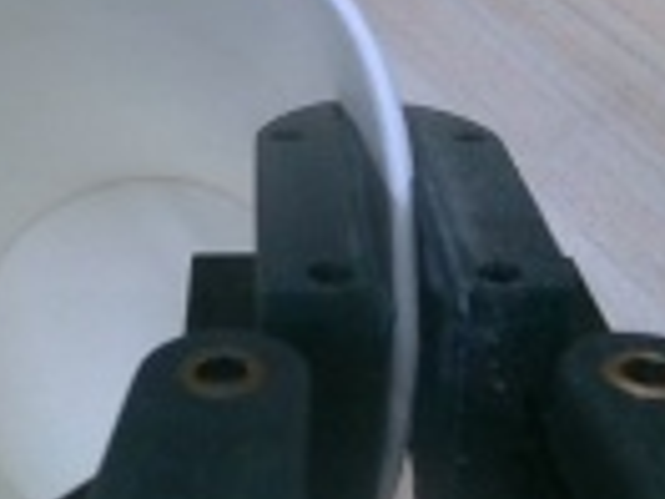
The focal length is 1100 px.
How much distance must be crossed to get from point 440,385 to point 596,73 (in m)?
0.145

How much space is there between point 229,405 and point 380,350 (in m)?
0.015

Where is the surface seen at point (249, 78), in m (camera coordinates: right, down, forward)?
(-0.008, -0.017, 0.107)

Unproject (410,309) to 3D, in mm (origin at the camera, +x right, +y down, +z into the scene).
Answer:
(6, 4, 82)

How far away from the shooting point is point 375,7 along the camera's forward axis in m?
0.226

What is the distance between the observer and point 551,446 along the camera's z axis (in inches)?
2.79

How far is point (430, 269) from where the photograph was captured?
8.1 centimetres

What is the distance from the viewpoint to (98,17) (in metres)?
0.101

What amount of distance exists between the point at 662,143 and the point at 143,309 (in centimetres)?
10.5

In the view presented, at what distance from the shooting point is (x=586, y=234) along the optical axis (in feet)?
0.646

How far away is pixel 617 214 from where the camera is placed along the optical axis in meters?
0.197

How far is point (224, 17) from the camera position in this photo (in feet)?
0.319

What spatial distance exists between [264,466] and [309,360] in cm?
1.5

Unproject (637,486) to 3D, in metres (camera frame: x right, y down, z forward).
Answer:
(0.016, 0.012, 0.061)

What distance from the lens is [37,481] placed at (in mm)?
137

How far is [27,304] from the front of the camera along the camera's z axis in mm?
137
